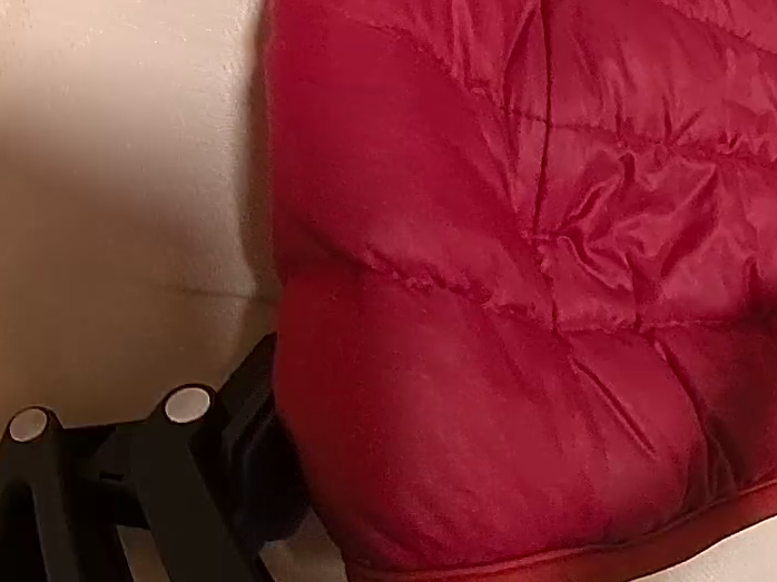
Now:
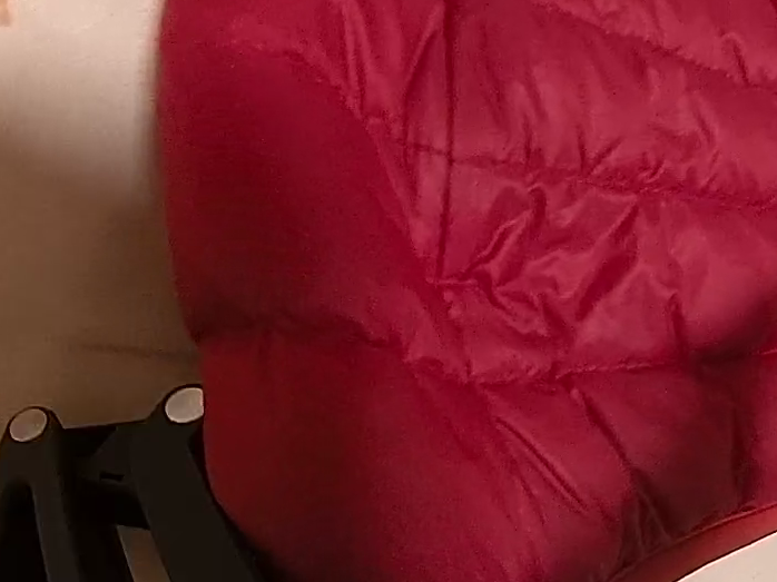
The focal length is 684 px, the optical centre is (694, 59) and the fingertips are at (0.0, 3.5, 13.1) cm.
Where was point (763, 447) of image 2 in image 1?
out of view
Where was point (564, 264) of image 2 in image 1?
[648, 226]
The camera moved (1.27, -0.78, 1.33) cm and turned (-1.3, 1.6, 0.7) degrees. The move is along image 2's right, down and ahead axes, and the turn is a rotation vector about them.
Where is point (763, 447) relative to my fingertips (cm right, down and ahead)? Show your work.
Match in image 1: out of view, so can't triangulate
Estimated depth ≈ 13.4 cm
Right of the camera ≈ 1.5 cm
Down from the camera ≈ 8.6 cm
Offset = (right, down, depth) - fingertips = (1.5, 8.6, 13.4) - (0.0, 3.5, 13.1) = (1.5, 5.1, 0.3) cm
Is that point where the fingertips would close? no
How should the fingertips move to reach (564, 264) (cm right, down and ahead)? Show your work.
Match in image 1: (648, 226)
Lens distortion: too large to triangulate
Estimated depth ≈ 12.1 cm
Right of the camera ≈ -2.4 cm
Down from the camera ≈ 3.8 cm
Offset = (right, down, depth) - fingertips = (-2.4, 3.8, 12.1) - (0.0, 3.5, 13.1) = (-2.4, 0.3, -1.0) cm
Is that point where the fingertips would close? maybe
